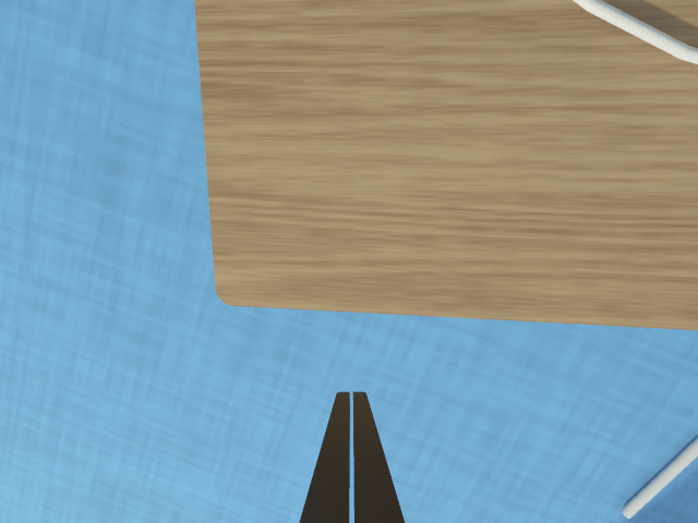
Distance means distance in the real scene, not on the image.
line length point x=44, y=286 to point x=278, y=84 ... 0.163 meters.
dist point x=401, y=384 to point x=307, y=277 ... 0.072 meters.
range to point x=345, y=301 ... 0.232 meters.
which farther point x=307, y=277 or point x=137, y=467 ... Point x=137, y=467.
farther from lens, point x=44, y=286 or point x=278, y=84 ... Point x=44, y=286.
